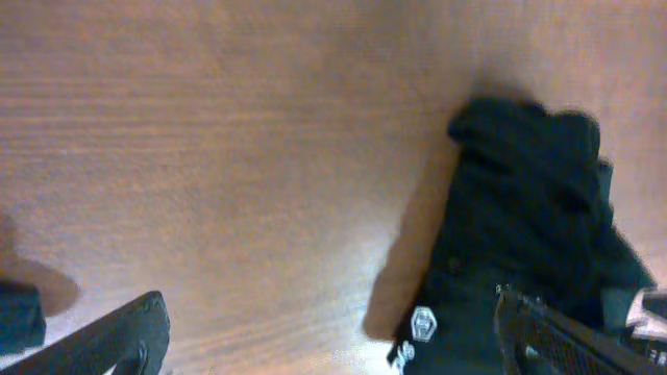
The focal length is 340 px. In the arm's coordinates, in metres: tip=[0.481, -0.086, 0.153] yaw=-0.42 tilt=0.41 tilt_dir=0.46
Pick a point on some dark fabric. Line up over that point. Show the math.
Dark fabric: pixel (22, 317)
Where the gripper would land: (274, 203)
Error right in the picture ≈ -0.153 m
Error up in the picture ≈ -0.060 m
Picture right, in the arm's axes = (cos(yaw), sin(yaw)) = (cos(-0.42), sin(-0.42)) = (0.913, -0.408)
Picture up, in the arm's axes = (-sin(yaw), cos(yaw)) = (0.408, 0.913)
Move = error right × picture right + error up × picture up = -0.153 × (0.913, -0.408) + (-0.060) × (0.408, 0.913) = (-0.164, 0.008) m
Target = tip + move = (0.481, -0.086) + (-0.164, 0.008) = (0.317, -0.078) m
Length of the move = √((-0.164)² + 0.008²) = 0.164 m
Lined up already (within 0.02 m)? 0.164 ≥ 0.02, so no
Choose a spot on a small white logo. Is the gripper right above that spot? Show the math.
Small white logo: pixel (424, 323)
Where the gripper would land: (274, 203)
Error right in the picture ≈ 0.111 m
Error up in the picture ≈ -0.095 m
Picture right, in the arm's axes = (cos(yaw), sin(yaw)) = (cos(-0.42), sin(-0.42)) = (0.913, -0.408)
Picture up, in the arm's axes = (-sin(yaw), cos(yaw)) = (0.408, 0.913)
Move = error right × picture right + error up × picture up = 0.111 × (0.913, -0.408) + (-0.095) × (0.408, 0.913) = (0.063, -0.132) m
Target = tip + move = (0.481, -0.086) + (0.063, -0.132) = (0.544, -0.218) m
Length of the move = √(0.063² + (-0.132)²) = 0.146 m
Lined up (within 0.02 m)? 0.146 ≥ 0.02, so no
